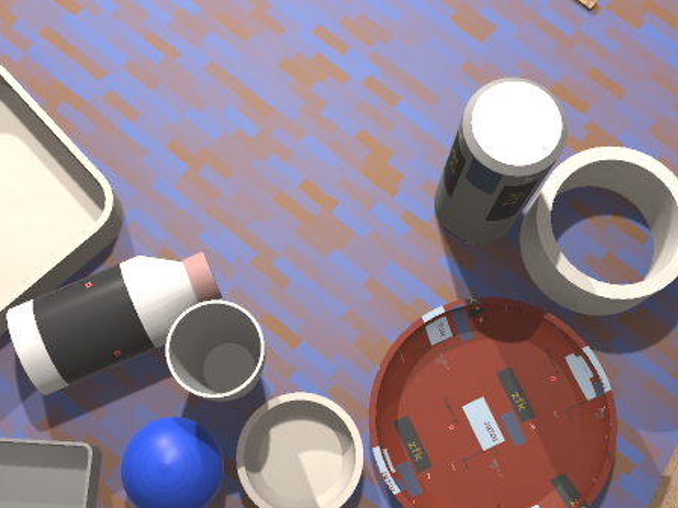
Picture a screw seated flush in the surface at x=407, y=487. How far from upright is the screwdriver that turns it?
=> 43 deg
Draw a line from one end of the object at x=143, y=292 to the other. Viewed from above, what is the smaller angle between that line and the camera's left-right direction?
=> 24 deg
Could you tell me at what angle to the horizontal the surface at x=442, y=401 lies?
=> 0 deg
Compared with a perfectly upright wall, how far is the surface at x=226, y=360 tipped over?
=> 90 deg
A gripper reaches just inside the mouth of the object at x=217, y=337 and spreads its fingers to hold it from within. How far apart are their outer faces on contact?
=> 0.048 m
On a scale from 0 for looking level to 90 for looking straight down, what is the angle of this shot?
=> 75 deg
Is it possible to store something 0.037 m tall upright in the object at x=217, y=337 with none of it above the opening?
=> yes
